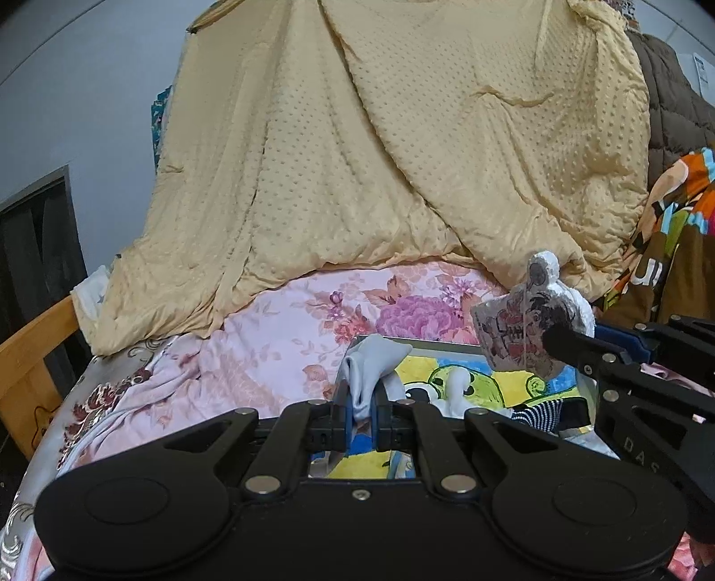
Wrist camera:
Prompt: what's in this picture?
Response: a black robot gripper is over a bed with floral bedding, some small cloth items and a bright cartoon-printed surface.

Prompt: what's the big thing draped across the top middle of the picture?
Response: it's a pale yellow blanket with a raised dotted texture.

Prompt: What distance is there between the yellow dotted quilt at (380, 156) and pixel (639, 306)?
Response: about 56.3 centimeters

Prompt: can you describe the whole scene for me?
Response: the view looks over a black gripper toward a bed with a pink flowery sheet and a pale yellow blanket hung up behind it. a colourful cartoon surface with small pieces of cloth on it sits just past the gripper, and another black gripper arm reaches in from the right. there's a pale wall, a dark opening on the left and more bedding or clothes piled on the right.

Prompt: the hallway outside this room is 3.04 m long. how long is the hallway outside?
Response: 3.04 m

